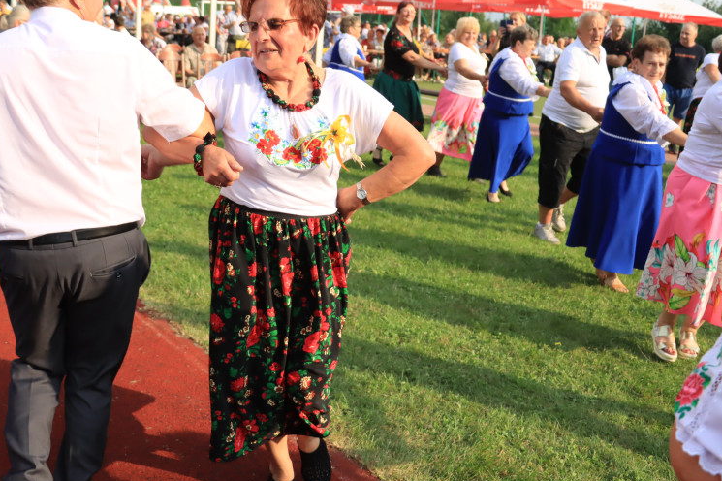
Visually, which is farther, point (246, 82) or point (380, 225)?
point (380, 225)

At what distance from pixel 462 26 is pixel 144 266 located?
661 centimetres

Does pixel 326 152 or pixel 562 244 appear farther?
pixel 562 244

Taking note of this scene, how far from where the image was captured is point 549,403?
3883 millimetres

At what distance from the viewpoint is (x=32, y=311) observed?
2272 mm

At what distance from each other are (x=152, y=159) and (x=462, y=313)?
120 inches

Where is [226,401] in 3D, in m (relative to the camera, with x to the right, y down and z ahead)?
(-0.52, 0.62, 2.66)

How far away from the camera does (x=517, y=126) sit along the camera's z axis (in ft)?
25.4

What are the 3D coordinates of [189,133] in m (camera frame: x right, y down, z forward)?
(-0.59, -0.37, 2.33)

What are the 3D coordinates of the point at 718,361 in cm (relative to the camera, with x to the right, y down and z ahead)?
(57, 19, 116)

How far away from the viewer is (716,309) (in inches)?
176

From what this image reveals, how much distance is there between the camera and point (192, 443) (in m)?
3.26

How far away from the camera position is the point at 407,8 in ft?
29.0

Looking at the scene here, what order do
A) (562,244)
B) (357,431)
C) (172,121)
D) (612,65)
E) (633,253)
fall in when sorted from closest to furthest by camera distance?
(172,121) → (357,431) → (633,253) → (562,244) → (612,65)

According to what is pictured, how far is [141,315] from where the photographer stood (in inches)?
179

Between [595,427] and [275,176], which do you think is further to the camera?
[595,427]

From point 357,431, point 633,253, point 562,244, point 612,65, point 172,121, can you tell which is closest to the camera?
point 172,121

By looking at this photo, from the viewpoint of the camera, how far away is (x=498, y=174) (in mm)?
7945

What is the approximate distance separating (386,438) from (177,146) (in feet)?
5.88

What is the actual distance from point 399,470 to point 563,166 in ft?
14.4

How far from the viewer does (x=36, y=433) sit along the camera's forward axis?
2.38 metres

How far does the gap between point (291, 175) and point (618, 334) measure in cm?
333

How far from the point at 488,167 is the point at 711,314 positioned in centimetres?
387
